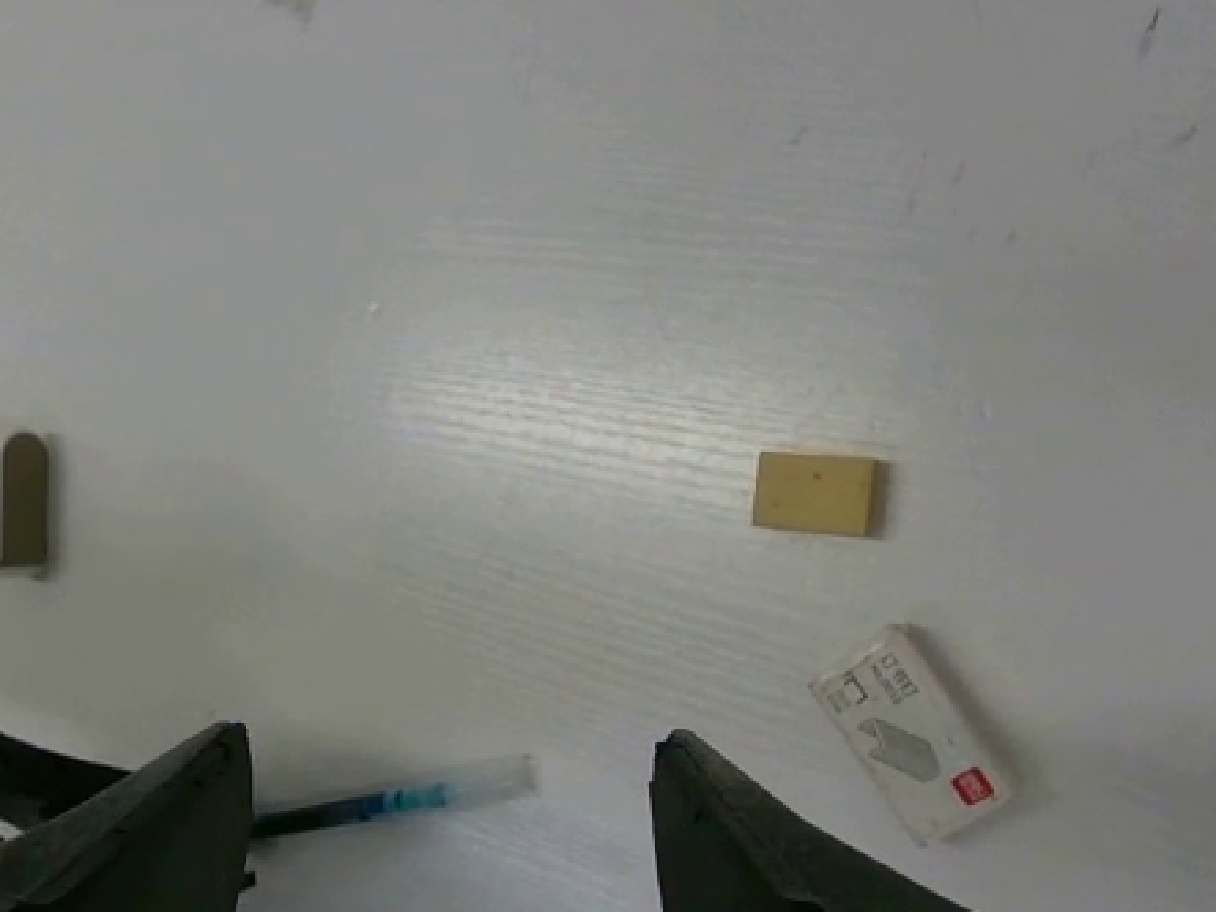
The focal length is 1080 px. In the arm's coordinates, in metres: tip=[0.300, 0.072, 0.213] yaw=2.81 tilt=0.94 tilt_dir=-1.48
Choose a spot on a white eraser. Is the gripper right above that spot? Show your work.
White eraser: at (883, 697)
Spot straight below the gripper: (802, 656)
Gap right in the picture ≈ 0.025 m
Gap up in the picture ≈ -0.009 m
Picture right, in the arm's axes = (cos(yaw), sin(yaw)) = (cos(2.81), sin(2.81)) = (-0.946, 0.326)
Picture up, in the arm's axes = (-sin(yaw), cos(yaw)) = (-0.326, -0.946)
Move = gap right · picture right + gap up · picture up = 0.025 · (-0.946, 0.326) + (-0.009) · (-0.326, -0.946) = (-0.021, 0.017) m
Target = tip + move = (0.300, 0.072) + (-0.021, 0.017) = (0.279, 0.089) m
Distance to move = √((-0.021)² + 0.017²) = 0.027 m
Lined up (within 0.02 m)? 0.027 ≥ 0.02, so no
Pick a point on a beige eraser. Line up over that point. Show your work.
Beige eraser: at (809, 491)
Spot straight below the gripper: (802, 656)
Gap right in the picture ≈ 0.004 m
Gap up in the picture ≈ 0.048 m
Picture right, in the arm's axes = (cos(yaw), sin(yaw)) = (cos(2.81), sin(2.81)) = (-0.946, 0.326)
Picture up, in the arm's axes = (-sin(yaw), cos(yaw)) = (-0.326, -0.946)
Move = gap right · picture right + gap up · picture up = 0.004 · (-0.946, 0.326) + 0.048 · (-0.326, -0.946) = (-0.019, -0.044) m
Target = tip + move = (0.300, 0.072) + (-0.019, -0.044) = (0.281, 0.028) m
Distance to move = √((-0.019)² + (-0.044)²) = 0.048 m
Already lined up (within 0.02 m)? 0.048 ≥ 0.02, so no
